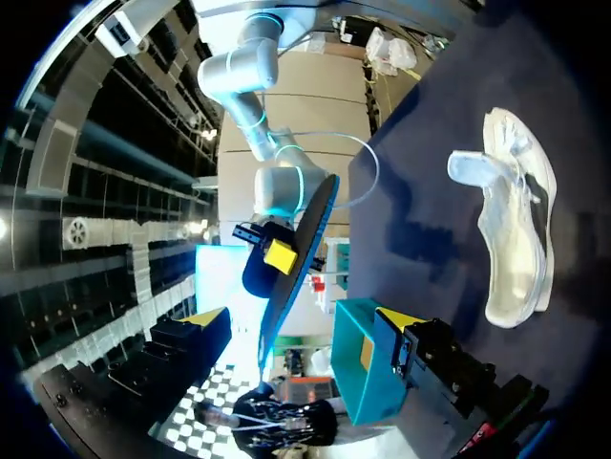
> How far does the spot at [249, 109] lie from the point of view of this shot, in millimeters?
438 mm
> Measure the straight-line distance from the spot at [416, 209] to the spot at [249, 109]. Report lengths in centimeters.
50.7 cm
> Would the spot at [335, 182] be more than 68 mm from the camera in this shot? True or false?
true
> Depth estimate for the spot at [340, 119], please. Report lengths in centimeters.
216.6 cm
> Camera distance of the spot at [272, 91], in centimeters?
203.2 cm
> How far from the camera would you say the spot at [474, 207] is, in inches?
10.5 in
